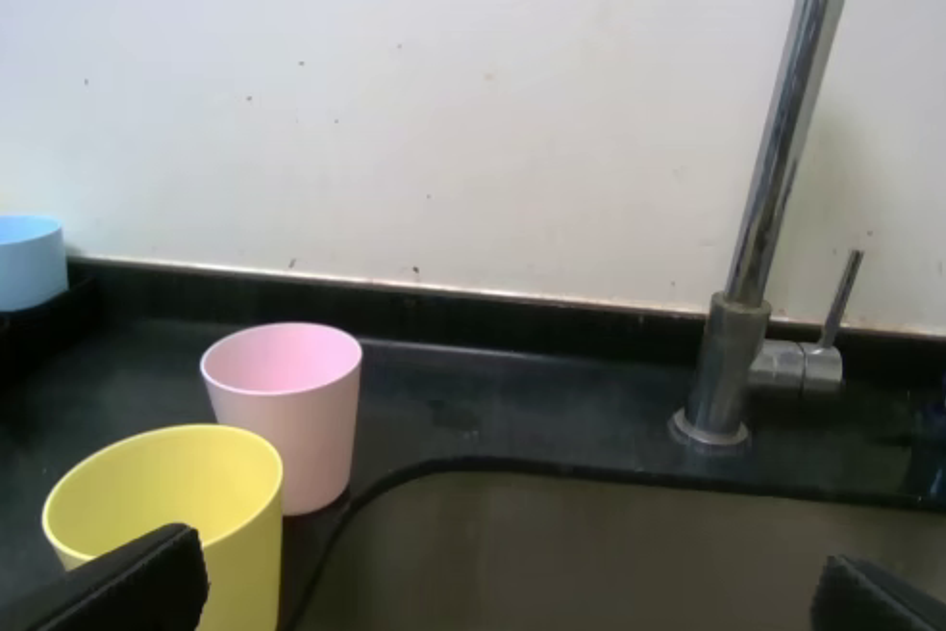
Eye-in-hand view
Moving straight at a fixed speed, which of the faucet or the yellow cup at pixel (243,574) would take the camera fewer seconds to touch?
[A] the yellow cup
[B] the faucet
A

Ranked by vertical place in the image, with rank 1 nearest the top edge, which of the faucet or the pink cup at pixel (283,416) has the lower-numbered rank?
[A] the faucet
[B] the pink cup
A

Which statement about distance from the camera is false: the faucet is nearer or the yellow cup at pixel (243,574) is nearer?
[A] the faucet is nearer
[B] the yellow cup is nearer
A

If this photo were mirrored left-to-right, would the pink cup at pixel (283,416) appear on the right or left of the faucet?
[A] right
[B] left
A

A horizontal scan of the image sees the faucet before the yellow cup at pixel (243,574). At which edge, left or right, does the scan finish?
[A] right
[B] left
B

Using screen coordinates where y increases downward, is the dy needed to move a cursor from the pink cup at pixel (283,416) to the faucet negative or positive?
[A] positive
[B] negative
B

